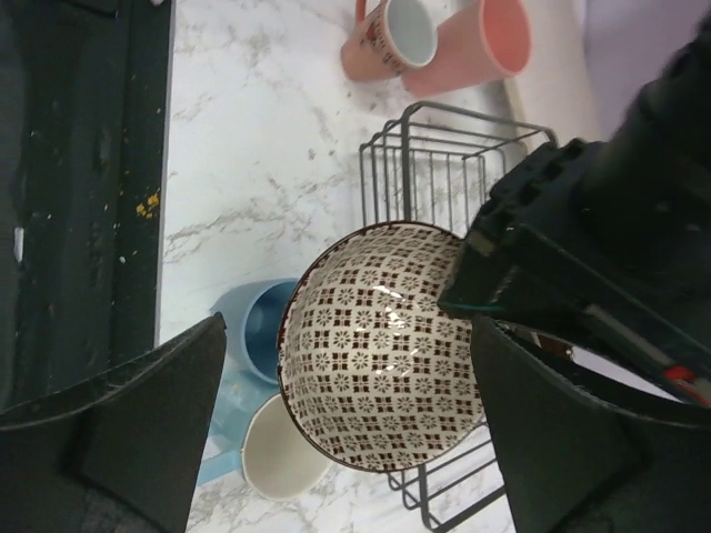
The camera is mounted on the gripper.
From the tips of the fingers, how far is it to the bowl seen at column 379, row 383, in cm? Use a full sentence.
The gap between the jaw tips and the bowl seen at column 379, row 383 is about 10.1 cm.
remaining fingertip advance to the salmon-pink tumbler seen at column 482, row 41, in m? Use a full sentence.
Looking down the gripper's axis, the fingertips are behind the salmon-pink tumbler seen at column 482, row 41 by 0.347 m.
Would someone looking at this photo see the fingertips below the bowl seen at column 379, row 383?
No.
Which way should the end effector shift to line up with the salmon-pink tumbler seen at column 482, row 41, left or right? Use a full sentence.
The lateral correction needed for the salmon-pink tumbler seen at column 482, row 41 is to the right.
